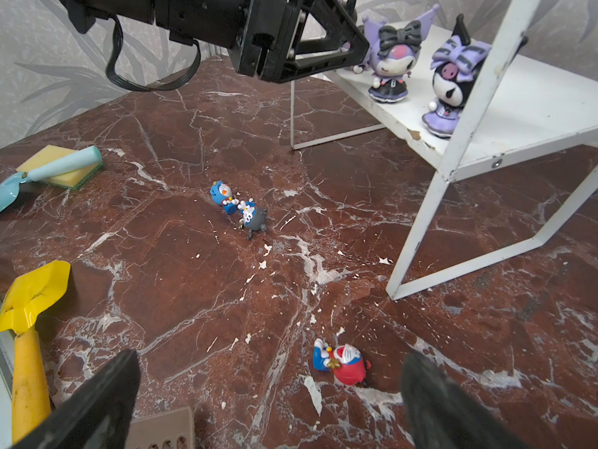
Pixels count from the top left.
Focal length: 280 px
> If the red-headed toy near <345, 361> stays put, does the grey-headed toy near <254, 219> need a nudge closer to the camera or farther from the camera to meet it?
closer
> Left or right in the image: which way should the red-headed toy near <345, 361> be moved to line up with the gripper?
left
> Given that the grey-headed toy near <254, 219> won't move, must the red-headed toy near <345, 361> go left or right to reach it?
left
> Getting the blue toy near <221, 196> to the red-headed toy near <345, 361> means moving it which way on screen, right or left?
right
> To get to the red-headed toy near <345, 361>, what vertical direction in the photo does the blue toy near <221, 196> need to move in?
down
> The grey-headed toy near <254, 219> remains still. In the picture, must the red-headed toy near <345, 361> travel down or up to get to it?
up
